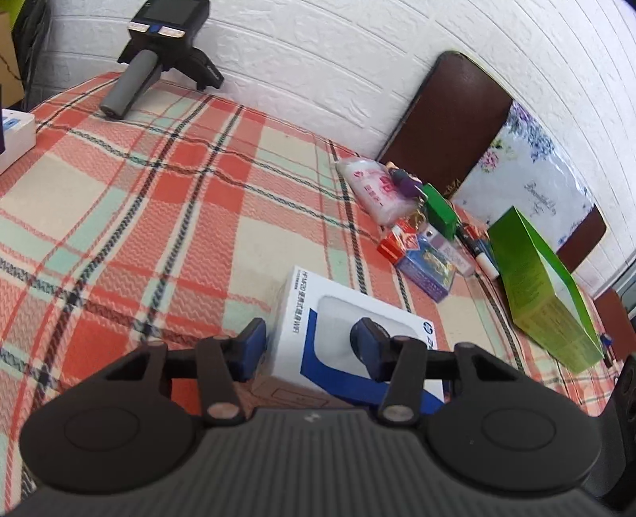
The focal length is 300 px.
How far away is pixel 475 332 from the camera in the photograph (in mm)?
274

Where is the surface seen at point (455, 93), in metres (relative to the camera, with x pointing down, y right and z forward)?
(-0.272, 0.243, 0.400)

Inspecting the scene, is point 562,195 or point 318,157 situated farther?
point 562,195

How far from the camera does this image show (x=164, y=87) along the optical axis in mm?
338

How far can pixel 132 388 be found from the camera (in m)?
0.062

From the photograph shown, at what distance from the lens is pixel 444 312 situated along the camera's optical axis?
27.3 cm

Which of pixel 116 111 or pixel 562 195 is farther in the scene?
pixel 562 195

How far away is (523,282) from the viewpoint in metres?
0.322

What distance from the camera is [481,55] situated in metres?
0.357

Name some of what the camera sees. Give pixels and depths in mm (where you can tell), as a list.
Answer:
- plaid tablecloth (139, 239): 179 mm
- green case (437, 211): 323 mm
- white power strip (12, 131)
- open green carton (545, 290): 278 mm
- pink tissue pack (378, 191): 326 mm

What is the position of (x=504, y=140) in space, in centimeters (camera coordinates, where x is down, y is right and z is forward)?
(-21.7, 36.3, 43.9)

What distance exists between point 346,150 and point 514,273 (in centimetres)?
31.7

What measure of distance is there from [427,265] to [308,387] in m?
0.209

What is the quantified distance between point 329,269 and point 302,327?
0.101m

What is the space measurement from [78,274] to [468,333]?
0.334m

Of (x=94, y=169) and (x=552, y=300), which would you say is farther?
(x=552, y=300)

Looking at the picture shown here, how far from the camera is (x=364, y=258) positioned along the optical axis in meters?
0.272

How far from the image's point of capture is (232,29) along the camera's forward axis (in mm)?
341
